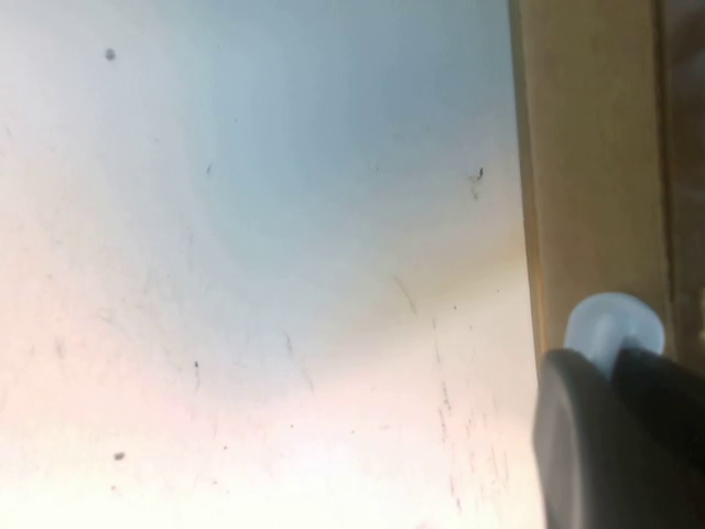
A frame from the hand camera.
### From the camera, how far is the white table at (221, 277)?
approximately 24.1 cm

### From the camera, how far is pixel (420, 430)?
approximately 31.4 cm

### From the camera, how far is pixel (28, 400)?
approximately 20.0 cm

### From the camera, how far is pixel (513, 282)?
approximately 36.3 cm

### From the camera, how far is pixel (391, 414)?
approximately 30.1 cm

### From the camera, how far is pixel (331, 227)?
approximately 27.5 cm

